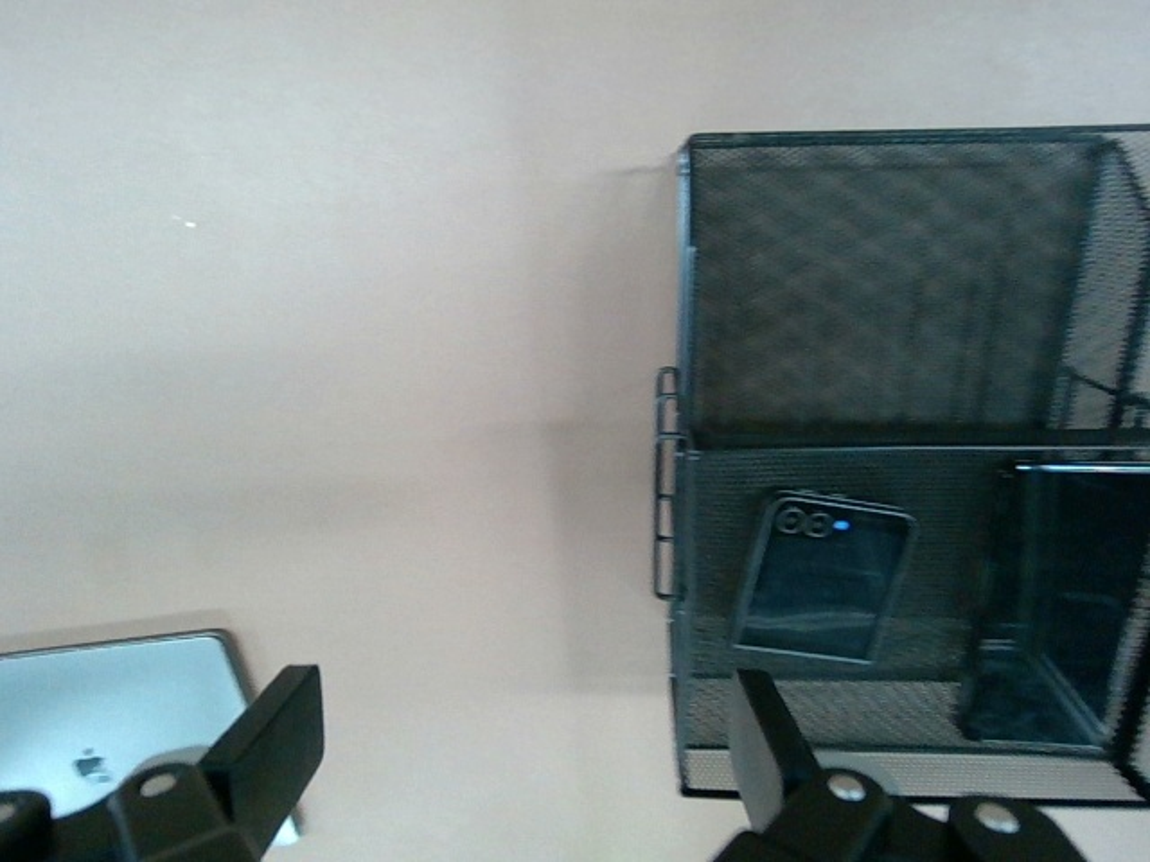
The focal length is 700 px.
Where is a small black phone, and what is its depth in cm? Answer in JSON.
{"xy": [823, 580], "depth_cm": 34.2}
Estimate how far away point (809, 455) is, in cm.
31.7
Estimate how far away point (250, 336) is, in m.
0.460
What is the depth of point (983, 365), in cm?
43.7
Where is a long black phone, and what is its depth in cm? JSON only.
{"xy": [1070, 602], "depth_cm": 34.1}
